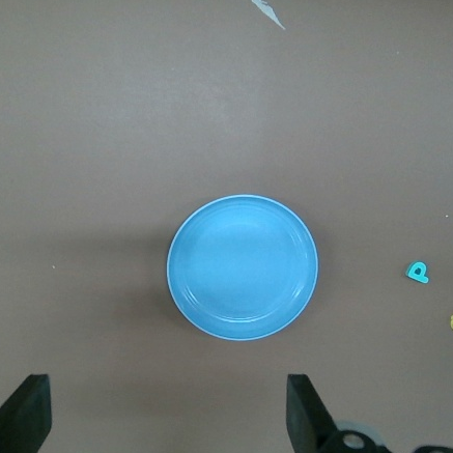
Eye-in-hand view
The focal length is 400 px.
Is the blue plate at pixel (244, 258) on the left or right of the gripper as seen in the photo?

right

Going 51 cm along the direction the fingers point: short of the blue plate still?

nope

